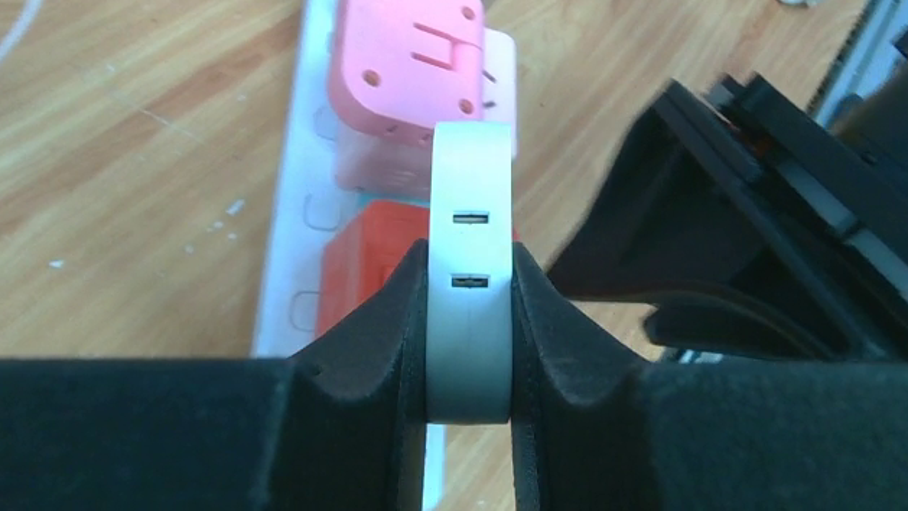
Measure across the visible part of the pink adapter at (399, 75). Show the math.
Physical size ≈ 5.6 cm
Edge pixels: (329, 67), (483, 86)
Size in pixels = √((483 - 329)² + (86 - 67)²) = 155 px
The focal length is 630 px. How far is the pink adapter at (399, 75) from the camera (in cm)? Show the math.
Depth = focal length · physical size / size in pixels = 630 · 5.6 / 155 = 22.8 cm
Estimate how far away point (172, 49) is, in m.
0.291
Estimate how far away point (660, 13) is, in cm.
45.5
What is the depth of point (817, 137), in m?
0.155
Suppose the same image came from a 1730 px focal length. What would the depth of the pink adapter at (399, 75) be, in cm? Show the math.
Depth = focal length · physical size / size in pixels = 1730 · 5.6 / 155 = 62.5 cm
